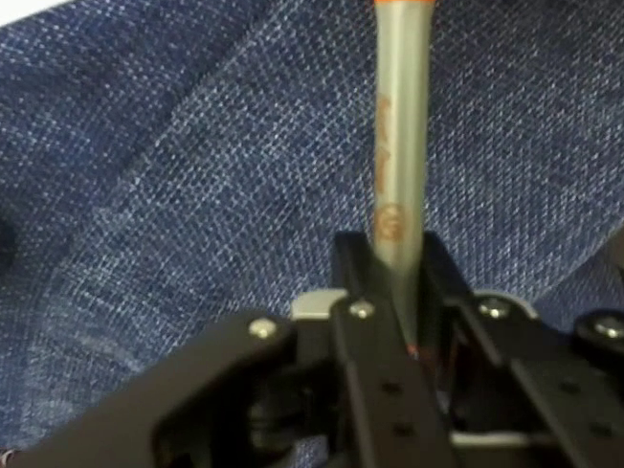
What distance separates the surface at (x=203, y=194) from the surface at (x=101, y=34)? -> It comes to 2.9 inches.
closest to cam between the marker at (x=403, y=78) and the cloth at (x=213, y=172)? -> The marker is nearer the lens.
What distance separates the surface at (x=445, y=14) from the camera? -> Roughly 9.8 inches.
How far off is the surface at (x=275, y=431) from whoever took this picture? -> Roughly 4.9 inches.
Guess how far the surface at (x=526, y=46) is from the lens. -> Roughly 10.5 inches.
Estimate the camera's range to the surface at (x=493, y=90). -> About 10.9 inches.
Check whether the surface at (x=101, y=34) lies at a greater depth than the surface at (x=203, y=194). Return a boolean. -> false
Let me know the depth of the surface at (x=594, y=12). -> 10.5 inches, roughly.
